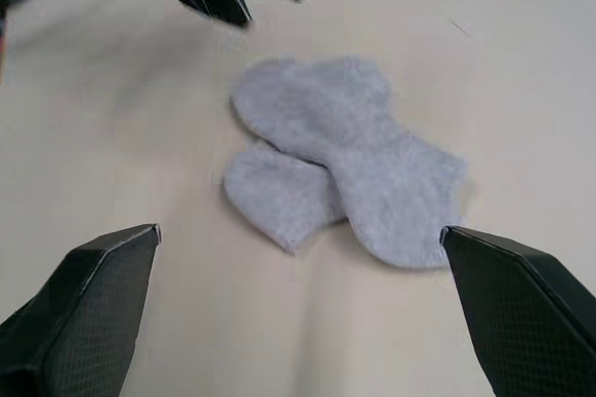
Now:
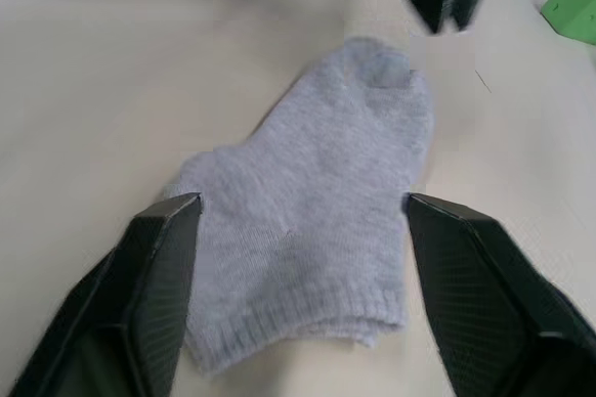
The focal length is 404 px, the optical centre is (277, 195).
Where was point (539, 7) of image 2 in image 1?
out of view
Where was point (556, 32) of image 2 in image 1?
out of view
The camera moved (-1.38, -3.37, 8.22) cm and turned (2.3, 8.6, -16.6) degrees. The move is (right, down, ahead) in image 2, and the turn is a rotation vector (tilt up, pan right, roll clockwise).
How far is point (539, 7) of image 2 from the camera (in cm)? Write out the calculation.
In image 1: out of view, so can't triangulate
Depth ≈ 51.9 cm
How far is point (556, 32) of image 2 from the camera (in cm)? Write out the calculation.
In image 1: out of view, so can't triangulate
Depth ≈ 46.5 cm
